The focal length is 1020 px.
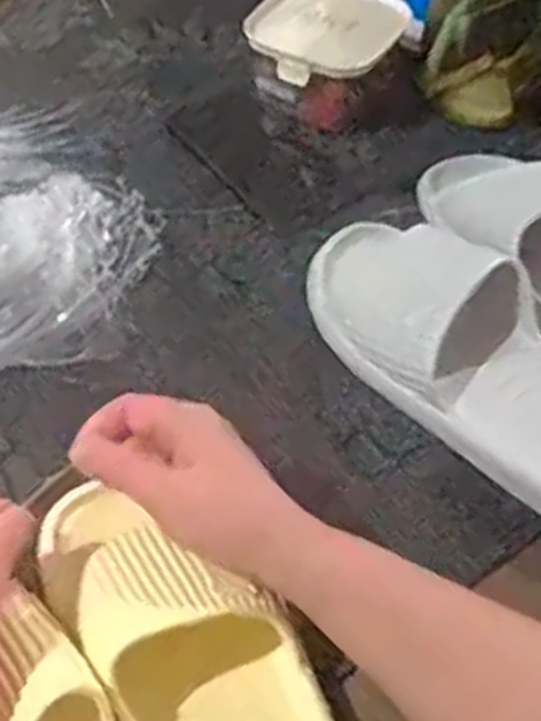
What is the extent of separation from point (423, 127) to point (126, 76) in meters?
0.248

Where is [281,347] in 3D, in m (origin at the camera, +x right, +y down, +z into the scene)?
(0.007, -0.009, 0.661)

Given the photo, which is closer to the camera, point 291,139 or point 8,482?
point 8,482

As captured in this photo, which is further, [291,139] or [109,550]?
[291,139]

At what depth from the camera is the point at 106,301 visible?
2.200 feet

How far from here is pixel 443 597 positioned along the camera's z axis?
1.633 feet

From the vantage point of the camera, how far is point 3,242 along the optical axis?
686 millimetres

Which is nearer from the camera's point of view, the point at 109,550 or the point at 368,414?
the point at 109,550

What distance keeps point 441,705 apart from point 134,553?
166 millimetres

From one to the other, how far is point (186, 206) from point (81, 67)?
208 mm

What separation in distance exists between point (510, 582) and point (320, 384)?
0.543ft

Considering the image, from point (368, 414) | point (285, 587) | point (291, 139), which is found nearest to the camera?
point (285, 587)

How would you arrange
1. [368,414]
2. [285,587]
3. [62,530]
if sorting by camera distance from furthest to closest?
[368,414]
[62,530]
[285,587]

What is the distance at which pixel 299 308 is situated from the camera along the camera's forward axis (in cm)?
67.4

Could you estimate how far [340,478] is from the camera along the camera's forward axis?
2.040ft

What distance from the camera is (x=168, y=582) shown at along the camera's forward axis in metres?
0.497

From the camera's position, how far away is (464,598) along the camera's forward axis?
0.499 metres

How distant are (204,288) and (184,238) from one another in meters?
0.044

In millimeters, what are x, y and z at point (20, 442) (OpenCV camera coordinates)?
(-151, 49, 613)

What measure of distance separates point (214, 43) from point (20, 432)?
1.366 feet

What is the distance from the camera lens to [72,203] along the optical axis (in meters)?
0.704

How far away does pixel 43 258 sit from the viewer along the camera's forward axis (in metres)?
0.683

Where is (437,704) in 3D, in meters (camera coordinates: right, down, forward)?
(0.078, 0.162, 0.485)
